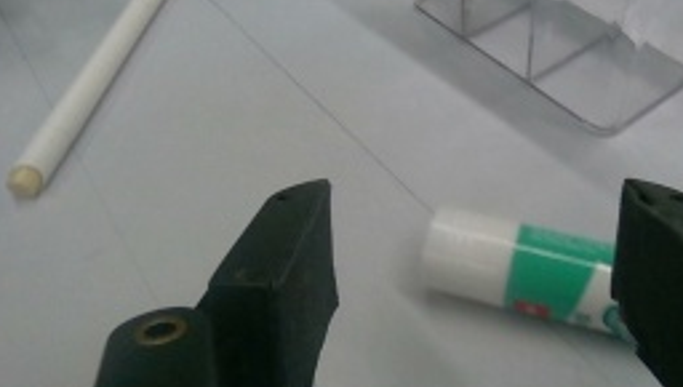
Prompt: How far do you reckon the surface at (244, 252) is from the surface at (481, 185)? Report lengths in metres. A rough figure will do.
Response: 0.14

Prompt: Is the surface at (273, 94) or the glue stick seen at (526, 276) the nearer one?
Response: glue stick seen at (526, 276)

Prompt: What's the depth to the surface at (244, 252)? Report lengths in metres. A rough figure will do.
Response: 0.08

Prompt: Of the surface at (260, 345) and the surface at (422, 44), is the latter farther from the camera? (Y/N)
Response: Y.

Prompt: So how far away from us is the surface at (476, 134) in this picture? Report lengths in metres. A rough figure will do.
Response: 0.22

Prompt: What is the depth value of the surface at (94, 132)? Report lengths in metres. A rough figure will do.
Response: 0.26

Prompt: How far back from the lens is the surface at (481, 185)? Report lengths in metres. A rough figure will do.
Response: 0.20

